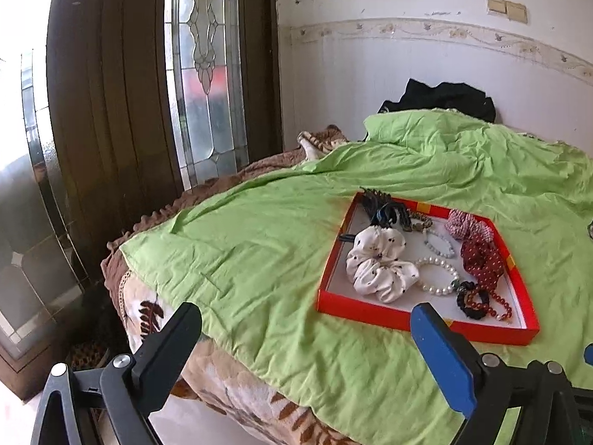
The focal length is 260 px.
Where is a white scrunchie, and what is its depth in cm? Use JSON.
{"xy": [376, 269], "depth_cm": 27.2}
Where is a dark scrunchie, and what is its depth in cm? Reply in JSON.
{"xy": [474, 313], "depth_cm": 23.7}
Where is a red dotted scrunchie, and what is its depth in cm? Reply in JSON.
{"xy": [484, 264], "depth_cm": 28.6}
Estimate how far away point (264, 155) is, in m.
1.203
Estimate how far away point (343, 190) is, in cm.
48.7
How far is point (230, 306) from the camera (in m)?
0.271
